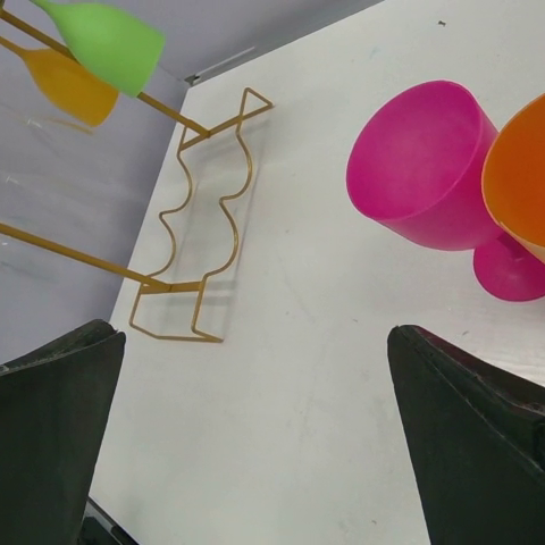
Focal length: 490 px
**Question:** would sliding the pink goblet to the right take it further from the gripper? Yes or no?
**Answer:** Yes.

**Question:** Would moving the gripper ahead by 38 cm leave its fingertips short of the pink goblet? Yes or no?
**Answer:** No.

